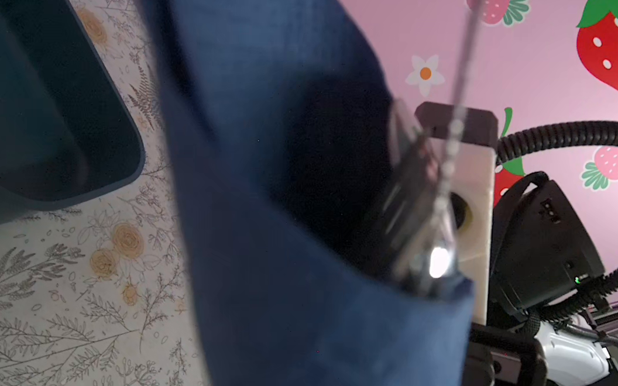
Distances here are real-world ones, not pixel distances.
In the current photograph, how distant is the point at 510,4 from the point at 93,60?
54.9 cm

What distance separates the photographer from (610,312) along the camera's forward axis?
64.2 centimetres

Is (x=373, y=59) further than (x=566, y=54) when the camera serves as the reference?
No

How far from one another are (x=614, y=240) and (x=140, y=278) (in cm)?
72.8

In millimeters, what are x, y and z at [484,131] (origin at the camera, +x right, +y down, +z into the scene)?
(55, -18, 114)

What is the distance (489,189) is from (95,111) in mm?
421

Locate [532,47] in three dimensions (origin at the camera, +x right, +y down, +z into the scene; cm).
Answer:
(35.2, -21.5, 56.1)

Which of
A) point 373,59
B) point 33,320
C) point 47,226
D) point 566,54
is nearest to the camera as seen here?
point 373,59

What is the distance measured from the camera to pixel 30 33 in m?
0.432

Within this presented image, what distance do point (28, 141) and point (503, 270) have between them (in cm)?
41.9

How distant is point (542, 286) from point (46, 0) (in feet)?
1.586

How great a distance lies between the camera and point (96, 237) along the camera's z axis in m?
0.435

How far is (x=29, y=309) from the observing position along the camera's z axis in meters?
0.358

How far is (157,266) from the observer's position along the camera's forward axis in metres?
0.489

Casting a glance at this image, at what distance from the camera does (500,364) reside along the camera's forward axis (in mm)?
147

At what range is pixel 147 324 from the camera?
0.447 m

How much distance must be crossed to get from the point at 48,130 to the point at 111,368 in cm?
21.8

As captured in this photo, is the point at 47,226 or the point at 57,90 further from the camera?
the point at 57,90

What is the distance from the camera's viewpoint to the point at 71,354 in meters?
0.371

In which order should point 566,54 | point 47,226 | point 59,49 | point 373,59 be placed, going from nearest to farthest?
point 373,59, point 47,226, point 59,49, point 566,54

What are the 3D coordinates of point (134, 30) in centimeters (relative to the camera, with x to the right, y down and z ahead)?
(-24.3, -22.1, 62.8)

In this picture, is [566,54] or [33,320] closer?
[33,320]

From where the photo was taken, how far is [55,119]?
440mm
